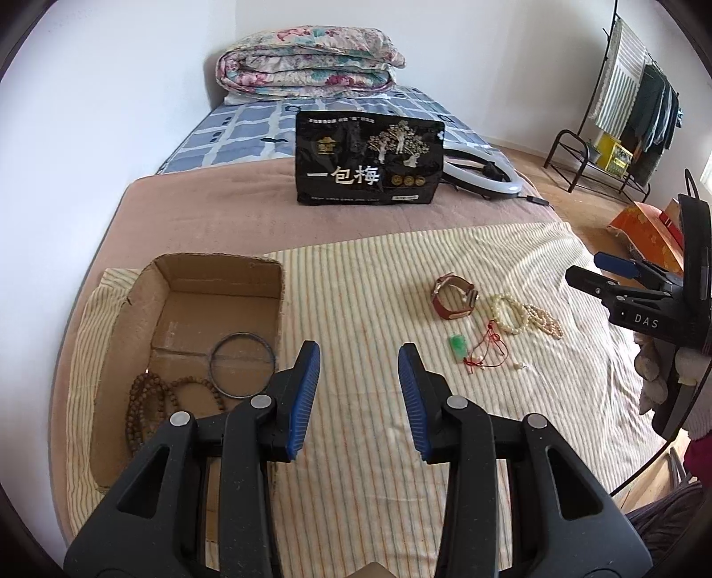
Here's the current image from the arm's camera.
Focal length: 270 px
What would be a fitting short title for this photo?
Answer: Robot grippers tidying jewellery
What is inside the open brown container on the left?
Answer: Strings of brown beads and a dark ring-shaped hoop are in it.
Is the distance from the camera to the point at (x=247, y=277) smaller than the distance from the camera to the point at (x=375, y=144)?
Answer: Yes.
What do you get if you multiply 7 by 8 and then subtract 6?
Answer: 50
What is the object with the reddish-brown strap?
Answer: It is a wristwatch.
Depth order question: does the point at (x=260, y=421) come after the point at (x=550, y=405) going away from the camera?
Answer: No.
I'd like the distance from the camera to the cardboard box at pixel (x=134, y=311).
Answer: 8.6 in.
